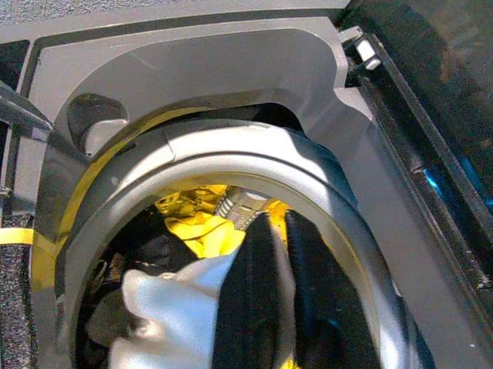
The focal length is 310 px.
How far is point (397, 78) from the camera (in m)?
0.259
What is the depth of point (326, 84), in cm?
29.2
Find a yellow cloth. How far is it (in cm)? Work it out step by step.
Pixel: (211, 236)
Edge pixels: (189, 246), (217, 216)
Size in pixels = √((217 - 189)² + (246 - 216)²) = 41 px
Physical size ≈ 6.5 cm
Distance = focal length × physical size / size in pixels = 310 × 6.5 / 41 = 49.1 cm
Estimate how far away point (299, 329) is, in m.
0.070
